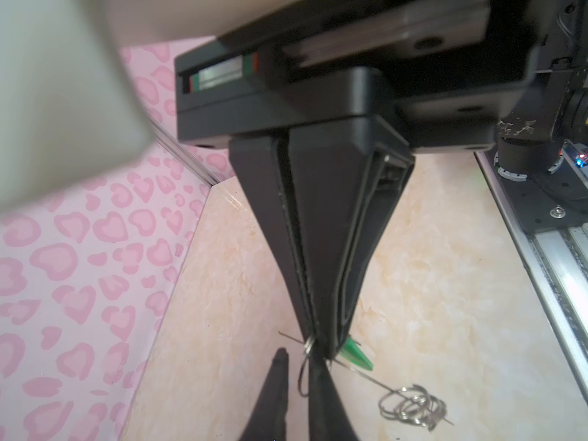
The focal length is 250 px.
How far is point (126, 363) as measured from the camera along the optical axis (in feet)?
1.83

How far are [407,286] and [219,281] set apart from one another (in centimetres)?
40.7

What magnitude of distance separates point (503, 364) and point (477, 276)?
9.4 cm

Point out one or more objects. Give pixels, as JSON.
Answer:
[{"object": "green key", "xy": [357, 355]}, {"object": "single ring", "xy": [304, 370]}]

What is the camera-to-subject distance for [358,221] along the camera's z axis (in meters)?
0.07

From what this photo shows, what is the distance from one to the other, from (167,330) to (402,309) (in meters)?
0.53

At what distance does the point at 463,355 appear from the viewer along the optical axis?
28.1cm

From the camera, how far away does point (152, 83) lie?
65.0 centimetres

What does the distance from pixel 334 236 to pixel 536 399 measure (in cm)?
32.1

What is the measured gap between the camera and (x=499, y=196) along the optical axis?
0.34 metres

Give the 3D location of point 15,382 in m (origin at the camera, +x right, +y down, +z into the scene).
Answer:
(-0.473, 0.258, 0.420)

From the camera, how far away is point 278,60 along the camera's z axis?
63 mm

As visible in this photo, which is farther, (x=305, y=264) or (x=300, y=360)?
(x=300, y=360)

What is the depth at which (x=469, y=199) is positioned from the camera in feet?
1.20

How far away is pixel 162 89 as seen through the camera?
26.07 inches

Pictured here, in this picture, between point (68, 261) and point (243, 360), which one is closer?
point (243, 360)

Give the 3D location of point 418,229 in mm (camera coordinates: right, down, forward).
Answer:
(194, 14, 385)
